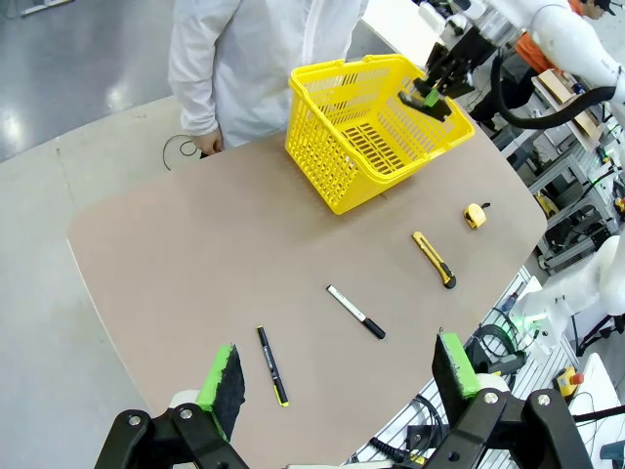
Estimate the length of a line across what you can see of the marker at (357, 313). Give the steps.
True span ~ 13.9 cm
Endpoints: (327, 286), (384, 337)
Span in the image = sqrt((384 - 327)**2 + (337 - 286)**2) = 76 px
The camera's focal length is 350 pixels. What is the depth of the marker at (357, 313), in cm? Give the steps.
Depth = focal length * true span / span in the image = 350 * 13.9 / 76 = 64.0 cm
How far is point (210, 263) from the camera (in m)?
0.571
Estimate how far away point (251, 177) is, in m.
0.670
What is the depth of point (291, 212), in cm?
66.4
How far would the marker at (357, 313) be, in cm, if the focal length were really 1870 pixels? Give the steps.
Depth = focal length * true span / span in the image = 1870 * 13.9 / 76 = 342.0 cm
